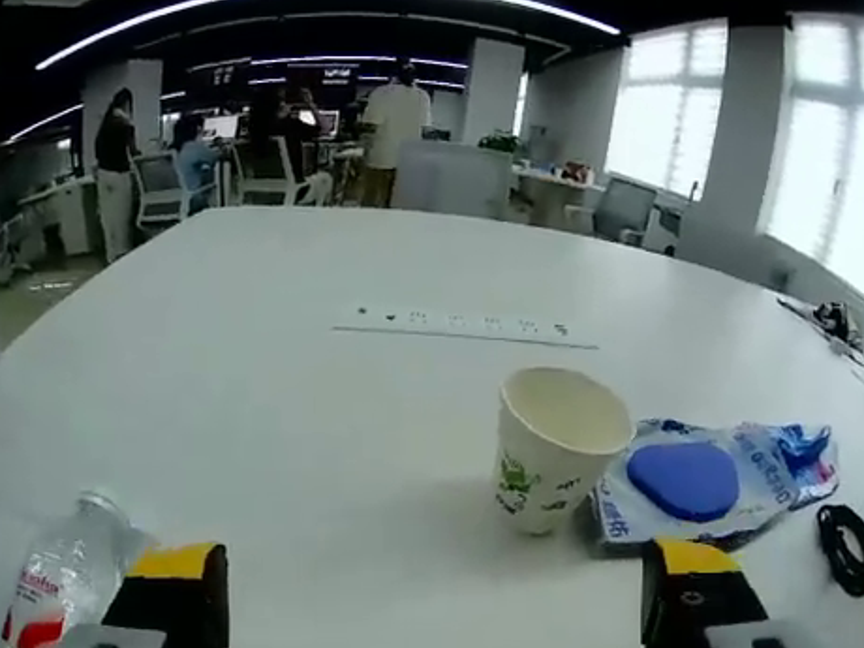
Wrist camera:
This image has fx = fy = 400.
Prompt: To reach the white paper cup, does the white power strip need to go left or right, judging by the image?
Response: Right.

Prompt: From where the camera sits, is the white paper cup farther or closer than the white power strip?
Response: Closer.

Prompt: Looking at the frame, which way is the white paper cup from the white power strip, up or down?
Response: Down.

